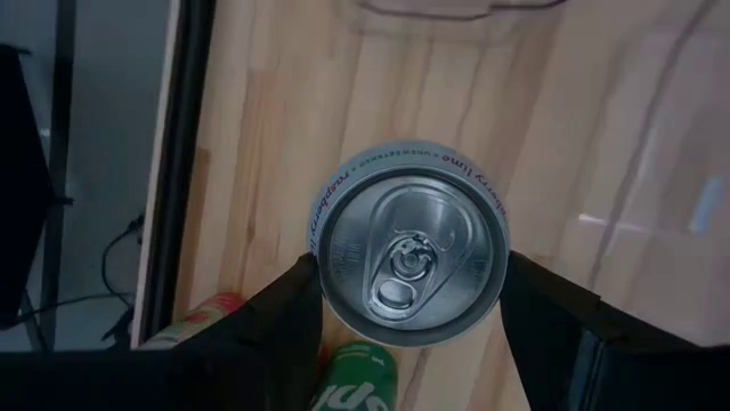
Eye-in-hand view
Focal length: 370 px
Input: I need to know which is nearer the camera, the silver-white soda can located at (412,254) or the spot at pixel (155,148).
Output: silver-white soda can located at (412,254)
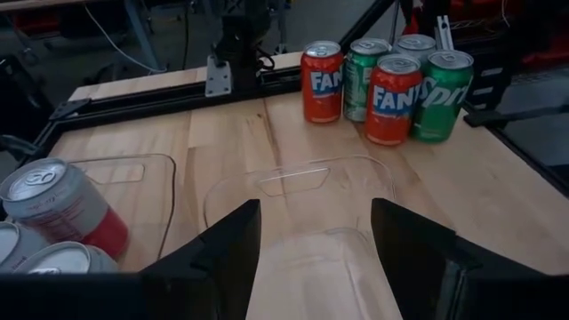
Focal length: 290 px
Input: I need to know which is nearer the camera, the spot at pixel (163,47) or the green can located at (444,93).
Output: green can located at (444,93)
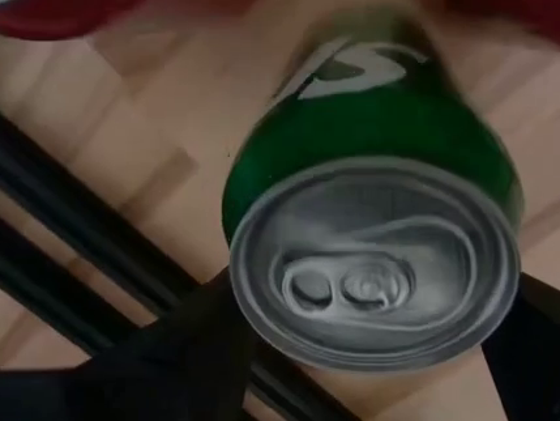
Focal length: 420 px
Input: I need to know which is nearer the camera, the spot at pixel (13,322) or the spot at pixel (392,194).
Output: spot at pixel (392,194)
